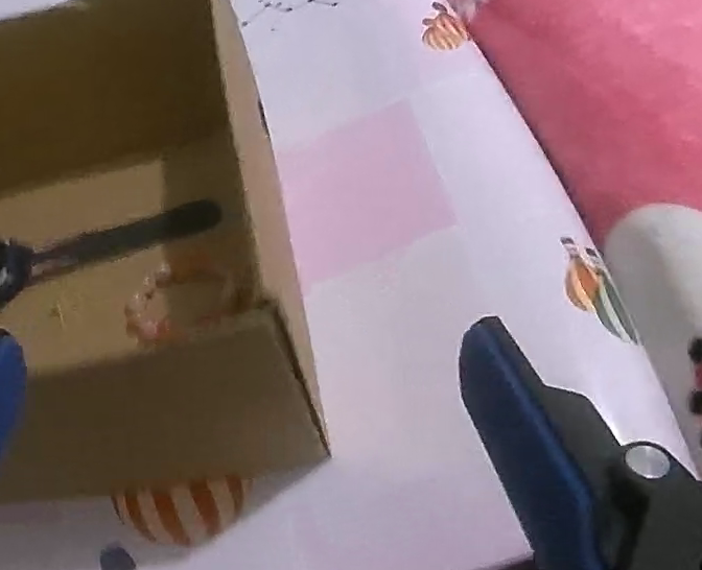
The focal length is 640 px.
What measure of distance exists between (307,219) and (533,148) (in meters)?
0.119

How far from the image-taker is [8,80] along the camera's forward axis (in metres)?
0.308

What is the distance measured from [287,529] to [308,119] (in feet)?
0.734

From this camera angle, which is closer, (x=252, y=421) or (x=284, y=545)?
(x=252, y=421)

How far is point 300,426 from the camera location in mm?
215

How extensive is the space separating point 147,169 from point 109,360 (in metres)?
0.223

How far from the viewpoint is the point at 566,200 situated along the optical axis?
28.8 centimetres

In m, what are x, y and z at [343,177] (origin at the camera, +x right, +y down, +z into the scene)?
(-0.004, -0.054, 0.324)

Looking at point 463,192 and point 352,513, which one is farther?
point 463,192

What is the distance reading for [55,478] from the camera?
22.3cm

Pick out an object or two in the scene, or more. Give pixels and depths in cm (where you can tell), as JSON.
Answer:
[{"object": "cardboard box", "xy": [266, 198]}, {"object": "pink desk", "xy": [381, 209], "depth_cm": 30.6}, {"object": "bead bracelet", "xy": [151, 308]}]

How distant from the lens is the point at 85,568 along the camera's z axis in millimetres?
230

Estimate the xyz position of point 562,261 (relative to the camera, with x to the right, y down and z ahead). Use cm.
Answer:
(8.9, -0.7, 26.2)

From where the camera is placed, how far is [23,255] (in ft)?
1.036

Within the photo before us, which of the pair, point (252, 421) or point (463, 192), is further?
point (463, 192)

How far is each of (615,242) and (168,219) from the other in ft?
0.733

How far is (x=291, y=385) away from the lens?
190 mm

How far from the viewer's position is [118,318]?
11.71 inches
